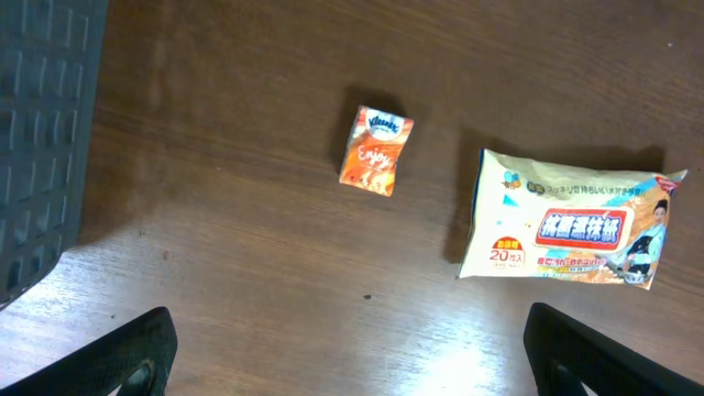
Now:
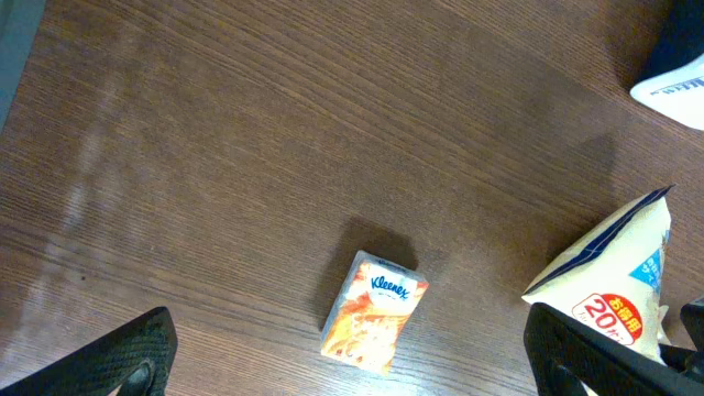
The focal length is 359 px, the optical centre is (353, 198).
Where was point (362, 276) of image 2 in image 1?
[362, 118]
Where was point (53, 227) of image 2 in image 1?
[142, 112]
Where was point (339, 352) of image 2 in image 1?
[352, 178]
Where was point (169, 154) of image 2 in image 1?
[213, 49]
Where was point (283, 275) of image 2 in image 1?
[305, 133]
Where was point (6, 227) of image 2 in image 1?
[114, 115]
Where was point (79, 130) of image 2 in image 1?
[150, 38]
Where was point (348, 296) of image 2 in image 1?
[354, 136]
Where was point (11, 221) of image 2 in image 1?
[116, 110]
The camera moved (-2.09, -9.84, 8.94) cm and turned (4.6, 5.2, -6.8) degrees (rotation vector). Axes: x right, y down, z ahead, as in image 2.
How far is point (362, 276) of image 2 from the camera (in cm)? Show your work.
Match in image 1: (362, 118)
Lens distortion: small
Corrected for the turn = (362, 118) rotated by (-4.6, -5.2, 6.8) degrees = (337, 147)
Parallax in y = 147 - 276 = -129 px
Pixels from centre = 147 - 198 = -51 px
Depth = (focal length * move down - pixels from centre * move ahead) / parallax = (359 * (-9.84) - (-51) * 8.94) / (-129) = (-3532.56 - (-455.94)) / (-129) = -3076.62 / (-129) = 23.8 cm
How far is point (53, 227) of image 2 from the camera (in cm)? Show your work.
Match in image 1: (142, 112)
Lens distortion: small
Corrected for the turn = (142, 112) rotated by (-4.6, -5.2, 6.8) degrees = (111, 111)
Parallax in y = 111 - 227 = -116 px
Pixels from centre = 111 - 198 = -87 px
Depth = (focal length * move down - pixels from centre * move ahead) / parallax = (359 * (-9.84) - (-87) * 8.94) / (-116) = (-3532.56 - (-777.78)) / (-116) = -2754.78 / (-116) = 23.7 cm
